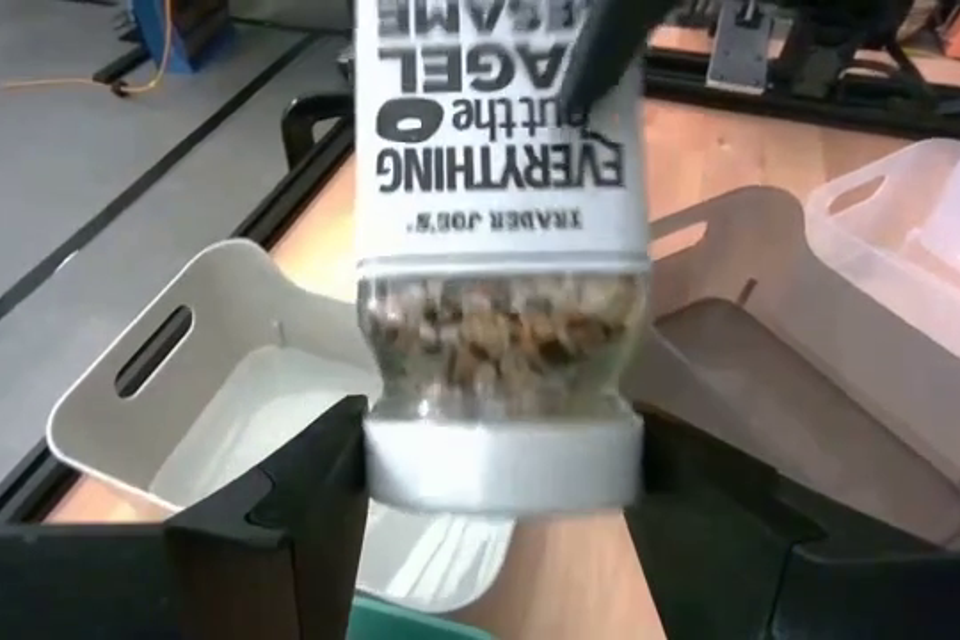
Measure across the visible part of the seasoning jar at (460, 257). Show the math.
True size ~ 4.2 cm
Opposite edges: (358, 257), (648, 257)
Size in the image = 648 - 358 = 290 px
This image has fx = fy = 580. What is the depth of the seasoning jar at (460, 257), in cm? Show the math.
Distance from the camera = focal length * true size / size in the image = 580 * 4.2 / 290 = 8.4 cm
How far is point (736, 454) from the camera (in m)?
0.080
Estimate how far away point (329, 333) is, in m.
0.335
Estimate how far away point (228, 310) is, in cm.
32.8
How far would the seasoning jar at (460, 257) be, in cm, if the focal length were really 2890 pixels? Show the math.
Distance from the camera = focal length * true size / size in the image = 2890 * 4.2 / 290 = 41.9 cm
